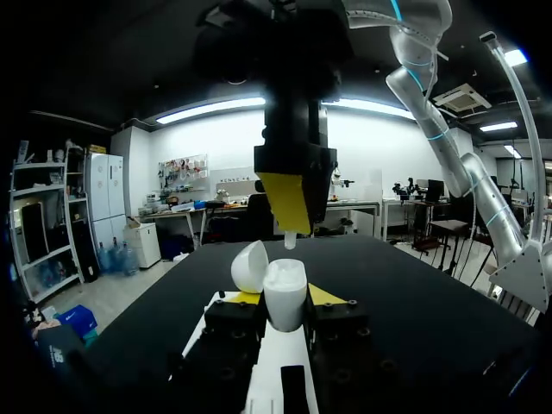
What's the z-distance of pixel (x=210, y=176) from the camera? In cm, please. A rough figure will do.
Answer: 297
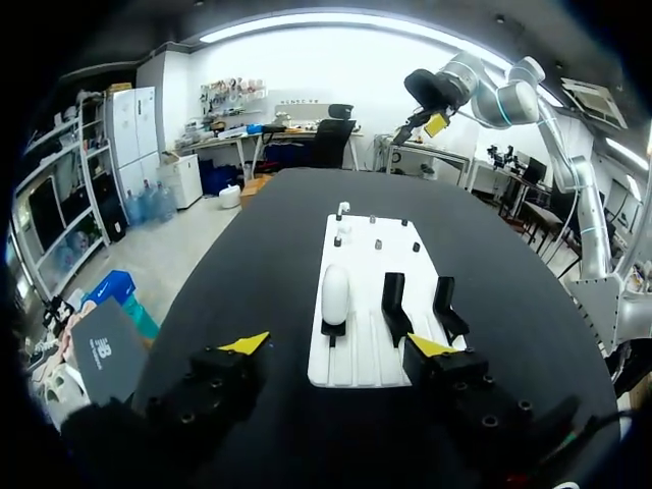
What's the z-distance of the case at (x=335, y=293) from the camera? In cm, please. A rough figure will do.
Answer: 17
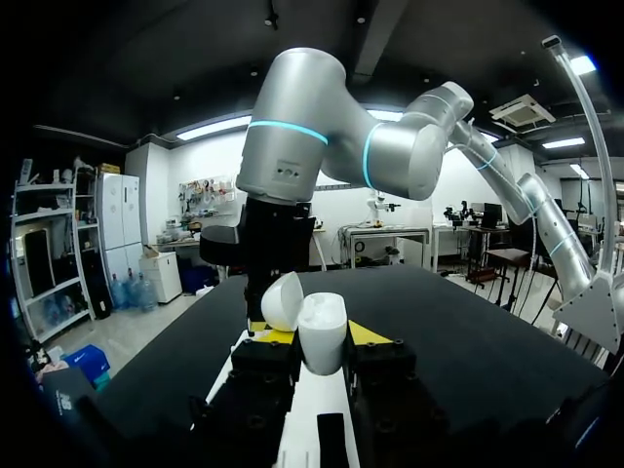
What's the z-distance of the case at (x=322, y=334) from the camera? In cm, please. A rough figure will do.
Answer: 9
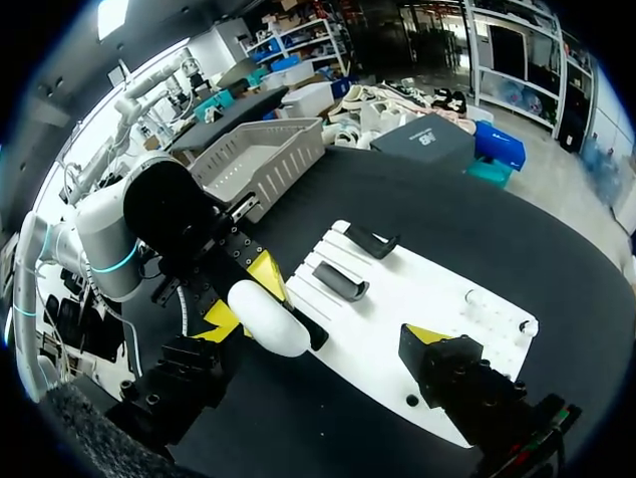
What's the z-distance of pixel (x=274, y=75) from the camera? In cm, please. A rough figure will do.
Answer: 198
